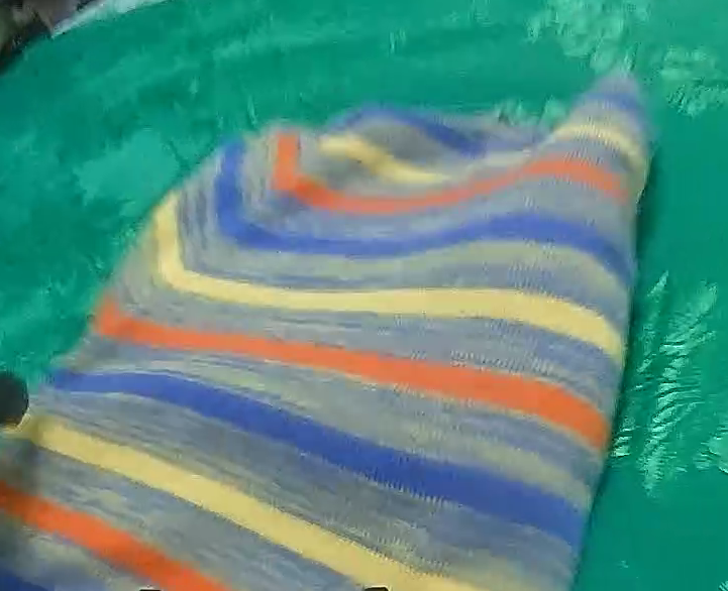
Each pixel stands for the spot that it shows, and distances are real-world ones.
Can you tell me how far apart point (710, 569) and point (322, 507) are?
0.310 feet

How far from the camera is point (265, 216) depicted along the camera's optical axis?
0.809 feet

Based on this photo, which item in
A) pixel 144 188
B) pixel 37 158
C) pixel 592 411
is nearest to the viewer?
pixel 592 411

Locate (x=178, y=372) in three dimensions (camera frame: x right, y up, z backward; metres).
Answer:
(-0.058, -0.023, -0.186)

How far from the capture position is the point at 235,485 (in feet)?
0.500

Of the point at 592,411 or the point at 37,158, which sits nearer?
the point at 592,411

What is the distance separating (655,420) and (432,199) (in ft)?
0.368

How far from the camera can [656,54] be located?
0.973 feet

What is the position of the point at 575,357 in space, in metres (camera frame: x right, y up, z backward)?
(0.053, -0.013, -0.147)

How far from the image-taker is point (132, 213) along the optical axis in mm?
308

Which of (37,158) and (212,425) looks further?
(37,158)

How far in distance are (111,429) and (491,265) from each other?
4.91 inches

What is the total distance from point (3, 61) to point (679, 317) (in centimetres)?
188.0

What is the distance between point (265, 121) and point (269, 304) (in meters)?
0.176

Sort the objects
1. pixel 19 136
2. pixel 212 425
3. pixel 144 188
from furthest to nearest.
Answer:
pixel 19 136, pixel 144 188, pixel 212 425

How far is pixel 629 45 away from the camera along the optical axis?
0.311 meters

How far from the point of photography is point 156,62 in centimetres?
55.3

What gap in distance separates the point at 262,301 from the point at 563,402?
0.351 ft

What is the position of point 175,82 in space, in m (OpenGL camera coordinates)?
(-0.144, 0.181, -0.471)

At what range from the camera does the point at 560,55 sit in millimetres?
314

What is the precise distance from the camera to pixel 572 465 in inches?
5.18

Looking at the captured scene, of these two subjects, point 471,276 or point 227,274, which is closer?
point 471,276

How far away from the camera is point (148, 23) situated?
75.2cm
